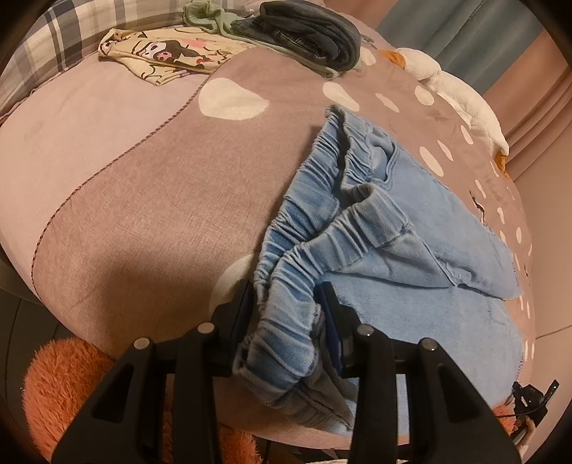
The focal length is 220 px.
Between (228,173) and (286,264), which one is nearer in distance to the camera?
(286,264)

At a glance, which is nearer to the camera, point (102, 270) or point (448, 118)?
point (102, 270)

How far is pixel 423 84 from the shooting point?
590 mm

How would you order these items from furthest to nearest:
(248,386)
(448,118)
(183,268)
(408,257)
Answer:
(448,118) → (408,257) → (183,268) → (248,386)

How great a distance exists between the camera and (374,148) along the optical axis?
0.179m

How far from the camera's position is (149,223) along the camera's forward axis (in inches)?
4.06

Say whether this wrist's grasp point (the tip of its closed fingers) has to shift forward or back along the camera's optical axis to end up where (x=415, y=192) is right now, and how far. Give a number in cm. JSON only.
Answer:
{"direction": "forward", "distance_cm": 7.3}

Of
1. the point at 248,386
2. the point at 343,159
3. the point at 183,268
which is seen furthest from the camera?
the point at 343,159

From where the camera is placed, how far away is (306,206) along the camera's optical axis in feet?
0.414

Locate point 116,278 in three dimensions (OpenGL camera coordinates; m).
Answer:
(-0.086, -0.023, -0.085)

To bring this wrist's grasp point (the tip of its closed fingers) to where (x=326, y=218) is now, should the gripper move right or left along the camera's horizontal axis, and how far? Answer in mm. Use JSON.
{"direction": "right", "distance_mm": 24}

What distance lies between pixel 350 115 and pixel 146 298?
0.202 meters

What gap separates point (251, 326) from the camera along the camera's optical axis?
0.093 meters

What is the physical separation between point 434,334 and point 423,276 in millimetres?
54

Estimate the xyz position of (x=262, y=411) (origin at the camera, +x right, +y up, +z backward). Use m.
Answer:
(-0.012, -0.091, -0.084)

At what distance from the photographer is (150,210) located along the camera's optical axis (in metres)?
0.106

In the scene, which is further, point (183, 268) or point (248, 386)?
point (183, 268)

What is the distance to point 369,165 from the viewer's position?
16.2cm

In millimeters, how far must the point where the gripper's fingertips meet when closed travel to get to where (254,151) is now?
102

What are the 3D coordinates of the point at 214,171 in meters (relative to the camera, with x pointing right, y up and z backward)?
(-0.047, 0.040, -0.133)

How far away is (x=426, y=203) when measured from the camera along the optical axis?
204 millimetres

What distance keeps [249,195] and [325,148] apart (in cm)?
6.7

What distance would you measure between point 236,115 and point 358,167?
0.365 feet

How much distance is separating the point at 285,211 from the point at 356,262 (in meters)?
0.049

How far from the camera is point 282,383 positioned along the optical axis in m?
0.074

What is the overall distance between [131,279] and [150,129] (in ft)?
0.366

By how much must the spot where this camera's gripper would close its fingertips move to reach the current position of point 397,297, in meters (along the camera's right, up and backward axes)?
(0.077, -0.010, -0.004)
